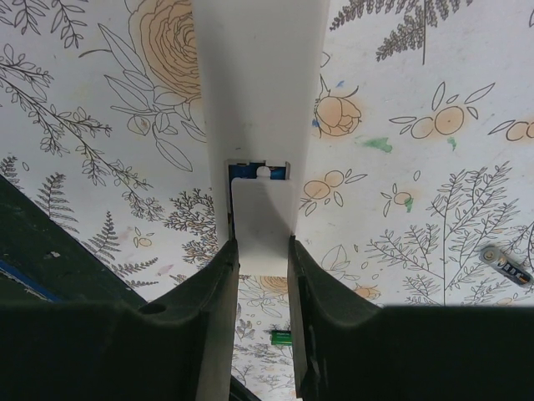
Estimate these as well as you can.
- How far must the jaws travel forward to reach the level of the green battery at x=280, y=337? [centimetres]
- Around 0.6 centimetres forward.
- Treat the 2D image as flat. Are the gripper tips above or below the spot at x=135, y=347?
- The gripper tips appear above the spot at x=135, y=347 in the 2D image.
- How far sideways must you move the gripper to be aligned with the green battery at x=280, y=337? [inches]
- From here, 0.5 inches to the right.
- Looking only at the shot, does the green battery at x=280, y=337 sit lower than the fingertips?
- Yes.
